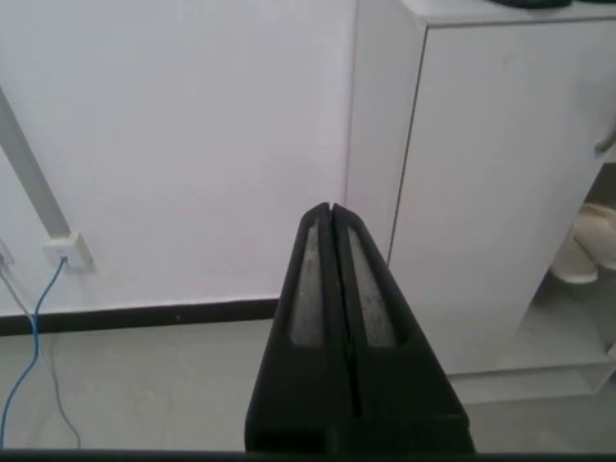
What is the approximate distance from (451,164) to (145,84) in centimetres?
50.9

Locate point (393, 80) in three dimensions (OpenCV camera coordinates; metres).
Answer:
(0.101, -0.181, 0.505)

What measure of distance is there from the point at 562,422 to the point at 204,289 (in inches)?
34.56

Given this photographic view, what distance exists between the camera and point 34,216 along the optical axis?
0.81 metres

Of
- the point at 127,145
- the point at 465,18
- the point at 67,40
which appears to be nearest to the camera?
the point at 465,18

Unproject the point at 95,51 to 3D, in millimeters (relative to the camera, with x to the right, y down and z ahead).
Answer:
(-339, -285, 653)

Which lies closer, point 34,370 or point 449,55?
point 449,55

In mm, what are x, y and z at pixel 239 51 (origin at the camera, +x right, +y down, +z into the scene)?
(-114, -293, 682)

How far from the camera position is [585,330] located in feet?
3.02

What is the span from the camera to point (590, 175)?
21.90 inches

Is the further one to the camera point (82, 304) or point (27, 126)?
point (82, 304)

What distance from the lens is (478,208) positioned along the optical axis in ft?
1.86

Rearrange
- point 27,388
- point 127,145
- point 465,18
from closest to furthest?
point 465,18 → point 127,145 → point 27,388

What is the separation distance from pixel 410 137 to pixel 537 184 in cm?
20.3

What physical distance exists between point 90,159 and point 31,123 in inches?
4.26

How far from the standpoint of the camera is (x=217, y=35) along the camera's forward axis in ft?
2.18

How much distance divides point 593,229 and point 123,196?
92.5 cm

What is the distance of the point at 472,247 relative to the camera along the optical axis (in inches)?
24.23

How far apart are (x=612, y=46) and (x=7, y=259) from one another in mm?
1095

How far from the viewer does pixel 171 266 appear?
0.94 metres

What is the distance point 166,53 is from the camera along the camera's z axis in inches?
26.29

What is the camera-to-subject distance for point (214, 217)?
0.87 meters
